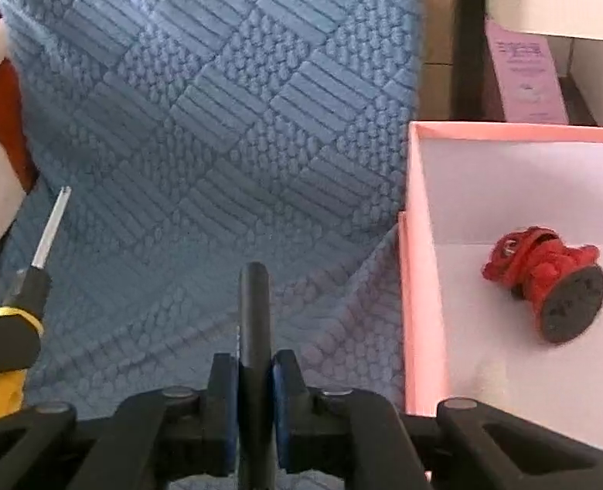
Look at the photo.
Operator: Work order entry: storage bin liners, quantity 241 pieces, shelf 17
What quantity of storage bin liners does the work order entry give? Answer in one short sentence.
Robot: The entry gives a quantity of 241 pieces.
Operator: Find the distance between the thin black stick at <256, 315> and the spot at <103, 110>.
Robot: 387 millimeters
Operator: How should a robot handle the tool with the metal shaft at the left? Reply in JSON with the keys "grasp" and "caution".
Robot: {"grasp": "hold it by the handle", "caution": "keep the metal tip pointed away from people and soft items"}
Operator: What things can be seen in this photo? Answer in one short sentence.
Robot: There is a black gripper with a black stick, a blue cloth, a yellow and black tool with a metal shaft, a pink box and a small red figure.
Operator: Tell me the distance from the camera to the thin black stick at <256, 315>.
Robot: 132 millimeters
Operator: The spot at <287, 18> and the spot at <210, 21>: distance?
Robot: 59 millimeters
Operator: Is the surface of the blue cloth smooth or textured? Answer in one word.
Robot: Textured
